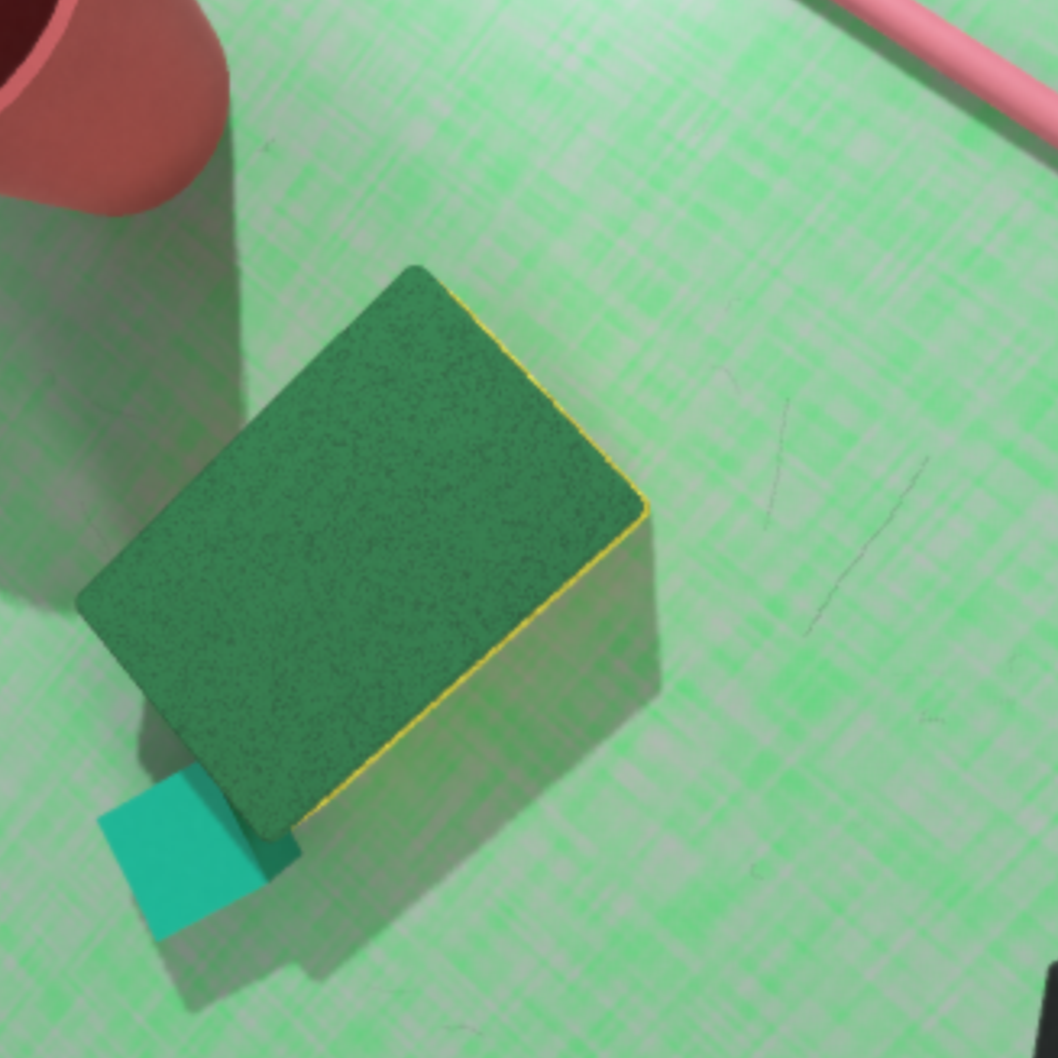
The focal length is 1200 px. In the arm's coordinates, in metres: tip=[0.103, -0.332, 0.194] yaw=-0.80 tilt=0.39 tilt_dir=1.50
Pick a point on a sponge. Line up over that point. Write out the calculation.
Sponge: at (357, 551)
Where the gripper would land: (566, 738)
Gap right in the image ≈ -0.033 m
Gap up in the image ≈ 0.038 m
Image right, in the arm's axes = (cos(yaw), sin(yaw)) = (cos(-0.80), sin(-0.80)) = (0.697, -0.717)
Image up, in the arm's axes = (-sin(yaw), cos(yaw)) = (0.717, 0.697)
Move = gap right × image right + gap up × image up = -0.033 × (0.697, -0.717) + 0.038 × (0.717, 0.697) = (0.004, 0.050) m
New position = tip + move = (0.103, -0.332) + (0.004, 0.050) = (0.107, -0.282) m
Distance to move = √(0.004² + 0.050²) = 0.050 m
Lined up before the move (within 0.02 m)? 0.050 ≥ 0.02, so no
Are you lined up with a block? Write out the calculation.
Block: at (189, 849)
Where the gripper would land: (566, 738)
Gap right in the image ≈ -0.073 m
Gap up in the image ≈ -0.022 m
Image right, in the arm's axes = (cos(yaw), sin(yaw)) = (cos(-0.80), sin(-0.80)) = (0.697, -0.717)
Image up, in the arm's axes = (-sin(yaw), cos(yaw)) = (0.717, 0.697)
Move = gap right × image right + gap up × image up = -0.073 × (0.697, -0.717) + (-0.022) × (0.717, 0.697) = (-0.067, 0.037) m
New position = tip + move = (0.103, -0.332) + (-0.067, 0.037) = (0.036, -0.295) m
Distance to move = √((-0.067)² + 0.037²) = 0.077 m
Lined up (within 0.02 m)? 0.077 ≥ 0.02, so no
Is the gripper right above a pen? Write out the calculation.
Pen: at (914, 27)
Where the gripper would land: (566, 738)
Gap right in the image ≈ 0.065 m
Gap up in the image ≈ 0.132 m
Image right, in the arm's axes = (cos(yaw), sin(yaw)) = (cos(-0.80), sin(-0.80)) = (0.697, -0.717)
Image up, in the arm's axes = (-sin(yaw), cos(yaw)) = (0.717, 0.697)
Move = gap right × image right + gap up × image up = 0.065 × (0.697, -0.717) + 0.132 × (0.717, 0.697) = (0.140, 0.045) m
New position = tip + move = (0.103, -0.332) + (0.140, 0.045) = (0.243, -0.287) m
Distance to move = √(0.140² + 0.045²) = 0.147 m
Lined up (within 0.02 m)? 0.147 ≥ 0.02, so no
